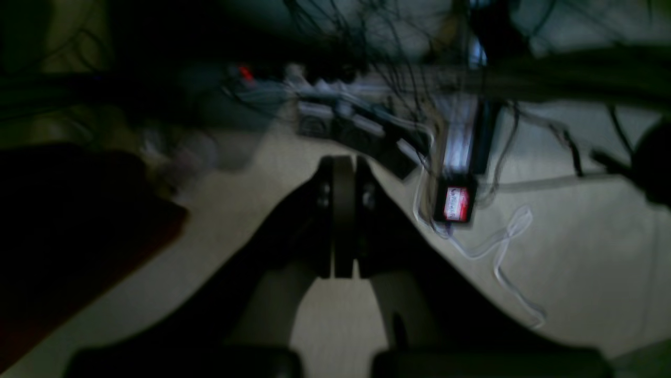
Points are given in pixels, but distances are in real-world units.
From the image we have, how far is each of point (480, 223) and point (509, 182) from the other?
8.0cm

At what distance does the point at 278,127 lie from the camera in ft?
1.356

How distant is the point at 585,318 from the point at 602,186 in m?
0.256

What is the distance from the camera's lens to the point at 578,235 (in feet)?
1.517

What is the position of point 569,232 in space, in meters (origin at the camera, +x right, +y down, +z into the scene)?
(0.374, 0.066, 0.462)

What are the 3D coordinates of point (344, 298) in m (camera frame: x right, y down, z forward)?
(0.005, 0.186, 0.495)

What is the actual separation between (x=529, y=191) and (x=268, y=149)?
1.351 feet

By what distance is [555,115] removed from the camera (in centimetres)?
40.8

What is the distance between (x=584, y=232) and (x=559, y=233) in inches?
1.50

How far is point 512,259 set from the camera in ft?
1.610

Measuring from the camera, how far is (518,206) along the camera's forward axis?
1.504 feet

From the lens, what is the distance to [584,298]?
0.499m

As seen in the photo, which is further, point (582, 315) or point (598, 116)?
point (582, 315)

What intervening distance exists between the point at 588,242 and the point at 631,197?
3.59 inches

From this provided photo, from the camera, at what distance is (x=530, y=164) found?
0.434 m

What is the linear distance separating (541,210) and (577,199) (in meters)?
0.053

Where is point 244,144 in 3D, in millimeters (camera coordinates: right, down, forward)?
(-145, -71, 425)

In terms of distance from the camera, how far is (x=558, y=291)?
50.0 cm

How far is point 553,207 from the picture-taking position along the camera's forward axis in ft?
1.484
